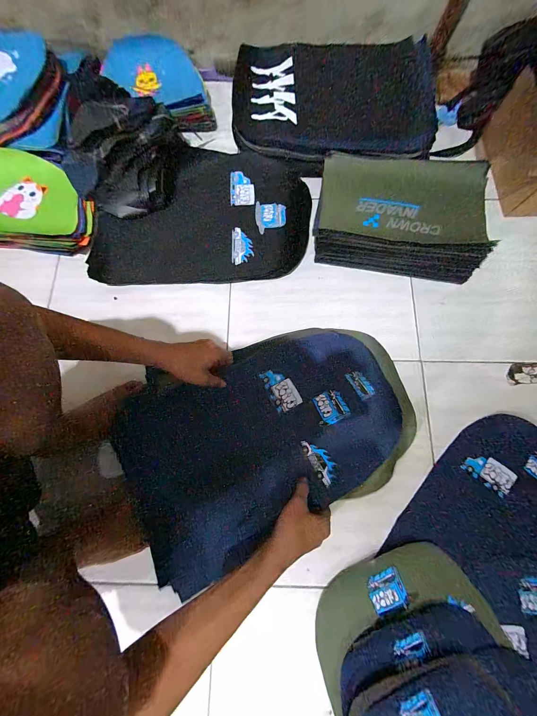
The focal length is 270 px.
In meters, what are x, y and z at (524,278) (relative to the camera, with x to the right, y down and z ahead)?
(0.565, -0.175, 0.591)

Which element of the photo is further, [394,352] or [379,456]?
[394,352]

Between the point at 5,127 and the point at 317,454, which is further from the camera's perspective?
the point at 5,127

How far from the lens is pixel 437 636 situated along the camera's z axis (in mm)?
441

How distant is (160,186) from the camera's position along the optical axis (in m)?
0.585

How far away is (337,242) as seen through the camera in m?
0.541

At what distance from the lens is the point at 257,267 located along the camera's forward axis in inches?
23.49

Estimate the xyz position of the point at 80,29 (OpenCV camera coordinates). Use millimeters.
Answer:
(-447, -781, 637)

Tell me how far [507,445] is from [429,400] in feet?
0.503

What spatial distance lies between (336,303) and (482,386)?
33.3cm

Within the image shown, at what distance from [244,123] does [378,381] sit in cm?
65.0

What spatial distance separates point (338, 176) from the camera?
56.5cm

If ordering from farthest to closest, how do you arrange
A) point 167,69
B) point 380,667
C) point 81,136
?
point 167,69 → point 81,136 → point 380,667

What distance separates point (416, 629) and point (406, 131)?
0.921 m

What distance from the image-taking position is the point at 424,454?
510 millimetres

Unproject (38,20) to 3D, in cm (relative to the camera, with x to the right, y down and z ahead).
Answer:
(-54.4, -79.9, 63.4)

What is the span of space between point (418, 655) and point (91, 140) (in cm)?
110.7

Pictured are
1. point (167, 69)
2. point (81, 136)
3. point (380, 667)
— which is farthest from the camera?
point (167, 69)

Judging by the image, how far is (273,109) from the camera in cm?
61.0

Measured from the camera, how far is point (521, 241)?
0.607 m

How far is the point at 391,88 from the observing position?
22.30 inches

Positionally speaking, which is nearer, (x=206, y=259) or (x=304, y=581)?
(x=304, y=581)

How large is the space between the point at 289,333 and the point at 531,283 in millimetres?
547
